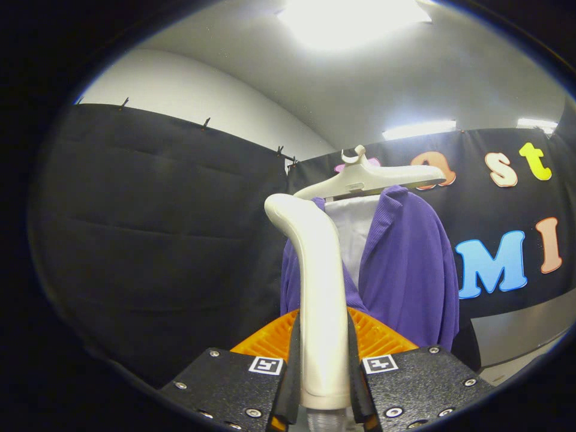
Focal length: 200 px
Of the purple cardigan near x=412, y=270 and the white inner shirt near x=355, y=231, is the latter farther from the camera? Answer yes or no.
yes

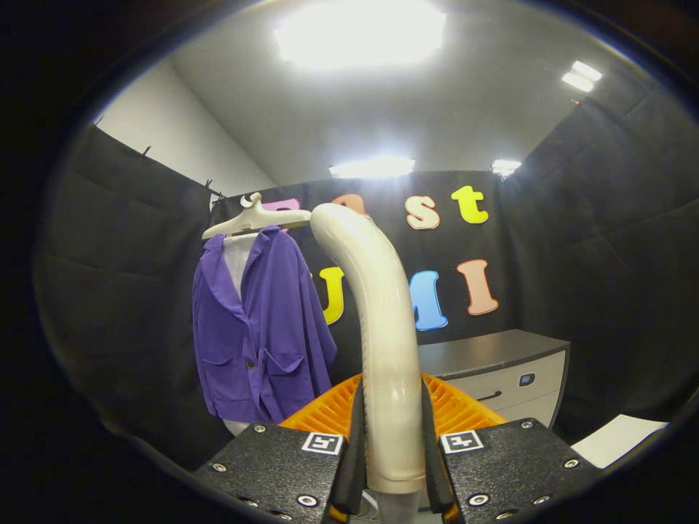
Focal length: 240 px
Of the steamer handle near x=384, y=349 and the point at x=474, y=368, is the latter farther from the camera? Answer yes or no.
yes

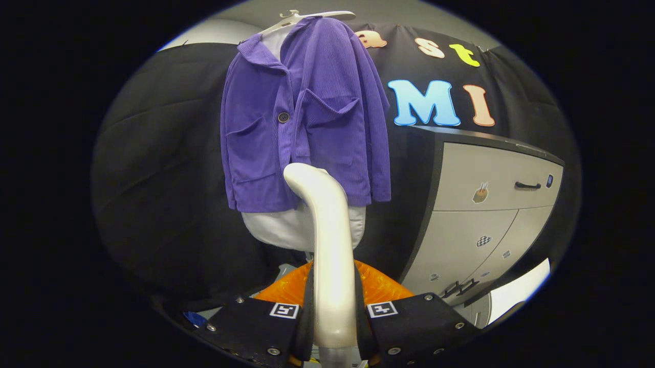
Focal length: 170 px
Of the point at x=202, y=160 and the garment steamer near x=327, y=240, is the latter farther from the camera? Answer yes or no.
no

